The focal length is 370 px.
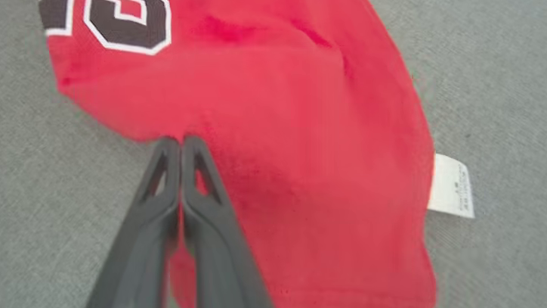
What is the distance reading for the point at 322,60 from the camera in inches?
6.82

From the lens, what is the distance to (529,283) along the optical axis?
21.4 cm

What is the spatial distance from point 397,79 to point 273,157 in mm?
81

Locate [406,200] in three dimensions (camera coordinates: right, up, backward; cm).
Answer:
(5.6, -2.0, -17.9)

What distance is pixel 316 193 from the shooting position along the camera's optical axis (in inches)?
6.30

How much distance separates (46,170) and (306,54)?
0.460 ft

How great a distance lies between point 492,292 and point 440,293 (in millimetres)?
27

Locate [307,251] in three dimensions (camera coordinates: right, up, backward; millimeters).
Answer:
(13, -39, -162)

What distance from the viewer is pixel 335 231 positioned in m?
0.165

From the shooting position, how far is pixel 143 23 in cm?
16.4

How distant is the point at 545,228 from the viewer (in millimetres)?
224

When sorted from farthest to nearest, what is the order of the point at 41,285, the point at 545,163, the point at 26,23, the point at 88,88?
the point at 545,163
the point at 26,23
the point at 41,285
the point at 88,88

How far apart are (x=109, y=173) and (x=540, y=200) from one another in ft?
0.743

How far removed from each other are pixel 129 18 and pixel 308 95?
9.0cm

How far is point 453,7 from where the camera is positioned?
0.847 feet

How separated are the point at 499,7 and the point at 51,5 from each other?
0.922ft

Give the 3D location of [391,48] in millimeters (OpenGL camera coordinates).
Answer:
(59, 54, -199)

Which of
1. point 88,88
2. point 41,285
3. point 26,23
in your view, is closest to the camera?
point 88,88

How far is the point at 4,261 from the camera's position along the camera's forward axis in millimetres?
162

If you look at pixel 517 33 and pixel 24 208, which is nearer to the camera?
pixel 24 208

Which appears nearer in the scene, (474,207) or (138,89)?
(138,89)

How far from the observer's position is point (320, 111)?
6.54 inches

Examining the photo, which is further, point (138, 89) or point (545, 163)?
point (545, 163)
